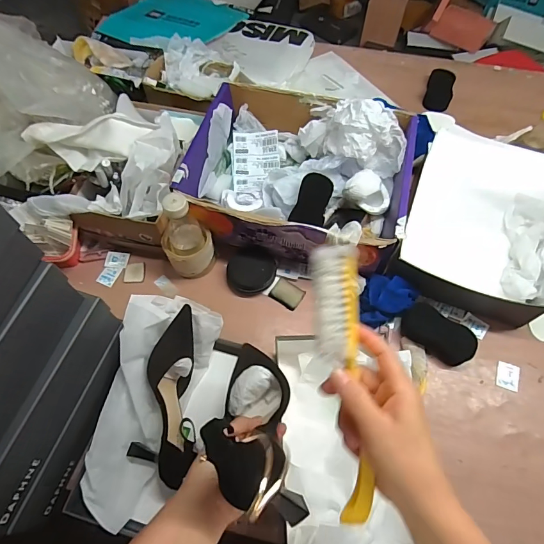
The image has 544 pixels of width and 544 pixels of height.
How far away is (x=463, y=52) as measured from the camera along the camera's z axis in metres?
2.034

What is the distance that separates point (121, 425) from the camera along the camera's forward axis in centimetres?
58.5

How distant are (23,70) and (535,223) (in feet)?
3.216

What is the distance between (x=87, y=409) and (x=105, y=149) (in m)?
0.454

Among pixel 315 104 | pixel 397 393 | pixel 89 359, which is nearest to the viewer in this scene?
pixel 397 393

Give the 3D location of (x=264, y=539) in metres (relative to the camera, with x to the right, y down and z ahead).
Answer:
(-0.012, 0.390, 0.556)

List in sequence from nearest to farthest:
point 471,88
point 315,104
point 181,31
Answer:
1. point 315,104
2. point 471,88
3. point 181,31

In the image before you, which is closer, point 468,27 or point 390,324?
point 390,324

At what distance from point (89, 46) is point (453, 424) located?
115.1cm

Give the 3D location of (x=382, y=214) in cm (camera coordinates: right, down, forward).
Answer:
(21.4, -11.1, 74.1)

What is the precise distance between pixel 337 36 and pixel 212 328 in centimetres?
224.7

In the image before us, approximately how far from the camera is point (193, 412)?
0.632 meters

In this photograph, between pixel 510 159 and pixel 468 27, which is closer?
pixel 510 159

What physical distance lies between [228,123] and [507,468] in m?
0.807

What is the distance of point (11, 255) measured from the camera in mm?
391

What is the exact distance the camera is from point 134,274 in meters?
0.752

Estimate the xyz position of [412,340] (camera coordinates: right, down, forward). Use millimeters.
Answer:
(253, 123, 688)

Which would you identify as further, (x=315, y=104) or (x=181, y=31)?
(x=181, y=31)

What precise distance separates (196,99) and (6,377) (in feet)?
2.189

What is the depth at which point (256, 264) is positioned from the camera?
72.8 cm

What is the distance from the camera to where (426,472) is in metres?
0.281

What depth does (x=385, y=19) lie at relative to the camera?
78.06 inches

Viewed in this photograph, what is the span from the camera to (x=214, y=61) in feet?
2.990
